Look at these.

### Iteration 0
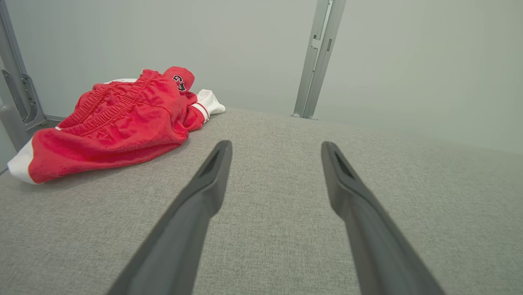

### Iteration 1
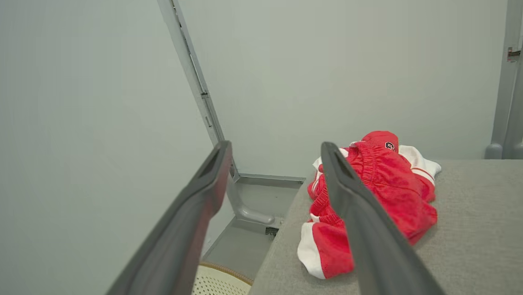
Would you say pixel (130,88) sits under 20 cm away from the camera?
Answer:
No.
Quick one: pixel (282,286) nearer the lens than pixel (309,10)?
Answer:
Yes.
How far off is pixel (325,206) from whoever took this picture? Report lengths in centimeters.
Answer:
33.2 cm.
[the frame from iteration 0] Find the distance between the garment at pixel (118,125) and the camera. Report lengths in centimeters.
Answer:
It's roughly 29.7 cm from the lens.
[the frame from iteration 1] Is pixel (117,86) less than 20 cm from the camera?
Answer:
No.
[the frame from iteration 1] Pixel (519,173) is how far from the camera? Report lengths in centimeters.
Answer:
It's 31.4 cm away.
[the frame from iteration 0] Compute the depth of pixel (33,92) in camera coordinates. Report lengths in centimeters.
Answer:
Somewhere near 80.2 cm.
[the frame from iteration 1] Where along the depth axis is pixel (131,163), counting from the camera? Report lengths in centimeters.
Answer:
Estimated at 51.7 cm.
